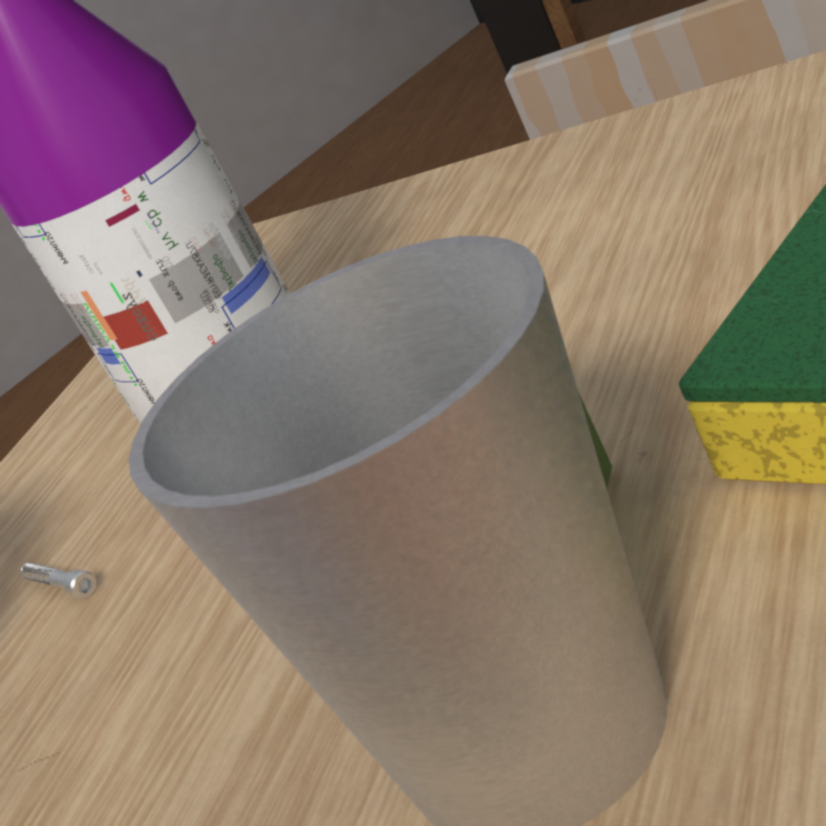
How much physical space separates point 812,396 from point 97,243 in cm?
20.6

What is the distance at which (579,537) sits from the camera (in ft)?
0.815

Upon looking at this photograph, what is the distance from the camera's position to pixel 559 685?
254 mm

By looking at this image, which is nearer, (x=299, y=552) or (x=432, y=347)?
(x=299, y=552)

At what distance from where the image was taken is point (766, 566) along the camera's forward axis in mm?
313

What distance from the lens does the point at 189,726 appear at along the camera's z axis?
14.17 inches

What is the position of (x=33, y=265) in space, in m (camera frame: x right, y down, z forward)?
(-0.880, -0.342, 3.153)

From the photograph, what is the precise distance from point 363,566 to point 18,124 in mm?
213

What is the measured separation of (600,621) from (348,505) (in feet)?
0.210

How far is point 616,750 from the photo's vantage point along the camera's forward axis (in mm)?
269

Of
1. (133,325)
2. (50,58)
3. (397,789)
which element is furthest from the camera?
(133,325)

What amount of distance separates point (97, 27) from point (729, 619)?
24.2 cm

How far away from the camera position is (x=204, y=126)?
3.436 metres

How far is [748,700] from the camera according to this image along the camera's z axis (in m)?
0.281

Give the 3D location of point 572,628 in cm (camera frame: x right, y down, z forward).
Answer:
(3.0, 4.0, 25.1)

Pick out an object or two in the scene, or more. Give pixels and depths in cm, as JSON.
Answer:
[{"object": "bolt", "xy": [62, 579], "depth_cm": 44.7}]

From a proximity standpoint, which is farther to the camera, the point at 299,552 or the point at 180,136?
the point at 180,136

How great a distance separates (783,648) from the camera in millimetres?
289
